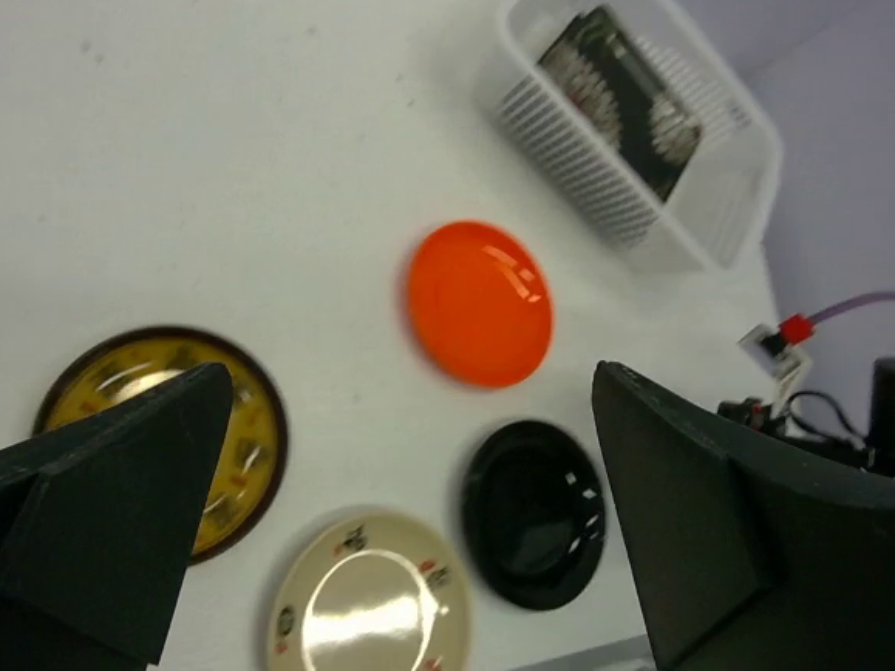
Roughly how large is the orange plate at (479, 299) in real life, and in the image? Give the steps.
Physical size ≈ 14.4 cm
Opposite edges: (480, 223), (480, 384)
Size in pixels = 384 - 223 = 161 px
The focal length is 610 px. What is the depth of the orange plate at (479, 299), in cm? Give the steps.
Depth = focal length × physical size / size in pixels = 610 × 14.4 / 161 = 54.6 cm
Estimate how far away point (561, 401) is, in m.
0.55
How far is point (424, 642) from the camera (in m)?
0.42
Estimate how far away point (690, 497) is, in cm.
9.5
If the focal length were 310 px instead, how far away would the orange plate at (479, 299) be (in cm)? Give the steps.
Depth = focal length × physical size / size in pixels = 310 × 14.4 / 161 = 27.7 cm
